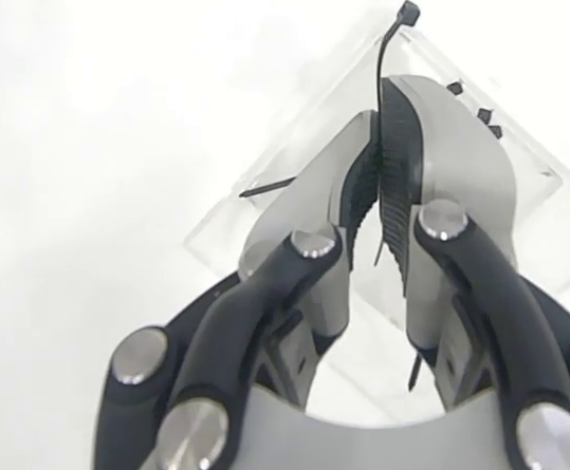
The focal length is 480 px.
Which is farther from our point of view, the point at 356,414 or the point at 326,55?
the point at 356,414

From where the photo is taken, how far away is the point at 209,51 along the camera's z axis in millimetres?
166

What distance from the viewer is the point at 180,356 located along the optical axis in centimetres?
8.5

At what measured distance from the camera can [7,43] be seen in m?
0.181

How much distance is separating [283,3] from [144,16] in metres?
0.051

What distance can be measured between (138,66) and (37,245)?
0.274ft

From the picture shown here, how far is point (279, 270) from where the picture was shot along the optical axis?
0.285ft

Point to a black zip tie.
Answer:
(408, 14)

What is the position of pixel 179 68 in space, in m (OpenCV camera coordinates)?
(-0.038, -0.061, 0.171)

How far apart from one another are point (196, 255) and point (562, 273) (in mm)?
140

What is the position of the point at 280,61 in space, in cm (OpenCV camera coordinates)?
(-0.2, -6.2, 16.1)

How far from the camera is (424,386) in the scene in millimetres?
202

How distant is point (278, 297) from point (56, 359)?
17.6cm

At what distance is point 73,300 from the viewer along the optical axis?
219mm

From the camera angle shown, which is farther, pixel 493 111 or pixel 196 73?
pixel 196 73

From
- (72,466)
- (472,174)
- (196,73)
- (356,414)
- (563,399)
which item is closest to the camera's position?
(563,399)

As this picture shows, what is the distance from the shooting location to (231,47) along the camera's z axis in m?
0.163

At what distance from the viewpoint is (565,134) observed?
0.489 ft

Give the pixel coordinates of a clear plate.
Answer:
(568, 230)
